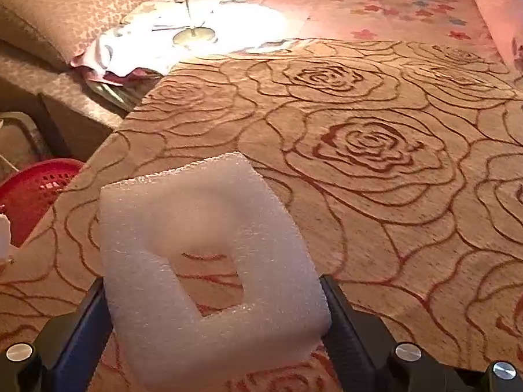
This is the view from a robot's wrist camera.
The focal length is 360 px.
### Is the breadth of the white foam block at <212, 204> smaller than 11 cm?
Yep

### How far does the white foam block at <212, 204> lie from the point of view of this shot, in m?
0.123 m

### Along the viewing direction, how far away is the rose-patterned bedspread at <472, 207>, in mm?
178 mm

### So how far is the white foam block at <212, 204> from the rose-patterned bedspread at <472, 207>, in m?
0.168 m

